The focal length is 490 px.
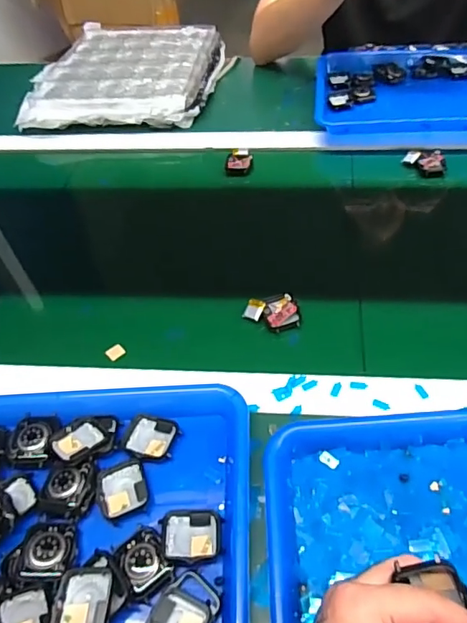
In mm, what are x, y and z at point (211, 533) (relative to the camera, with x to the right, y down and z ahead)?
(-16, 167, 368)

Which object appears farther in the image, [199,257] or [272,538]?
[199,257]

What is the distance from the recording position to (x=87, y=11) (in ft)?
5.698

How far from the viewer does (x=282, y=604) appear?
1.040ft

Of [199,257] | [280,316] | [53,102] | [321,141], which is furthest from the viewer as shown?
[199,257]

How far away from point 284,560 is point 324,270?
0.859 metres

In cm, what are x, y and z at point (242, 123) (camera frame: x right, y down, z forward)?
(1.6, -29.8, 77.0)

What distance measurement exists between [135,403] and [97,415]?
0.034 m

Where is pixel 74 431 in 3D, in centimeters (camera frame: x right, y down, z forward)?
(-13.4, 10.2, 42.8)

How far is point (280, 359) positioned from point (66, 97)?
56.7 centimetres

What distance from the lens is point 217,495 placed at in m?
0.387

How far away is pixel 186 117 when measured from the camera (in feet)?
2.494

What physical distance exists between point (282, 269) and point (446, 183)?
0.509 meters

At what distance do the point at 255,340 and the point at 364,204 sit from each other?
521 mm

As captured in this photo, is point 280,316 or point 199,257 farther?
point 199,257

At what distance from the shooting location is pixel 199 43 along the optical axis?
85.4 cm

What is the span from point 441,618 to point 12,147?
84.1cm

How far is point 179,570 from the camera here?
352 mm

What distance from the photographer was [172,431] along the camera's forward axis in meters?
0.425

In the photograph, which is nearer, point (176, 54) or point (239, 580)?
point (239, 580)

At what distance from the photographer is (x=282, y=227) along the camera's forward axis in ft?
3.528

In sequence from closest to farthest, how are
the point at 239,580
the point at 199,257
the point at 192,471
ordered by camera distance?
the point at 239,580, the point at 192,471, the point at 199,257

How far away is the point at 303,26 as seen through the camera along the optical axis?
794 millimetres
